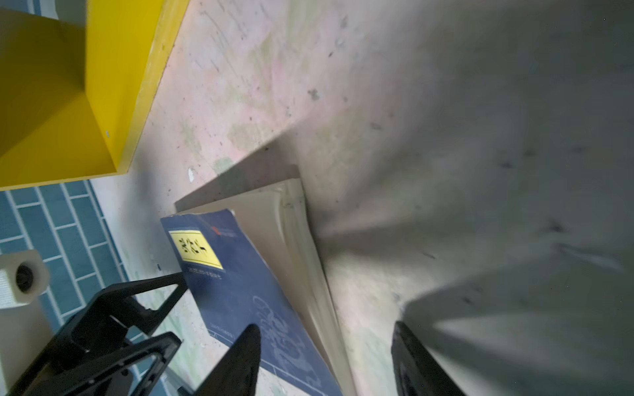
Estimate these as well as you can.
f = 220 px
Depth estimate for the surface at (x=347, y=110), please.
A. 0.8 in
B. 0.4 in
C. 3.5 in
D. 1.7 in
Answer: C.
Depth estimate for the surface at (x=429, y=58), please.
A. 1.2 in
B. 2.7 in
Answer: B.
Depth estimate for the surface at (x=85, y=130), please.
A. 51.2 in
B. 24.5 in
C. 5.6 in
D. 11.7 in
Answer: D.
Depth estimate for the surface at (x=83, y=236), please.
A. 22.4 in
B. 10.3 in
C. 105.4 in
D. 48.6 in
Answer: A.
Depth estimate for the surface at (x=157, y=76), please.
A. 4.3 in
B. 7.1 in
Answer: B.
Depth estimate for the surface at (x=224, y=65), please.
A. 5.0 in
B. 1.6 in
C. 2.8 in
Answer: A.
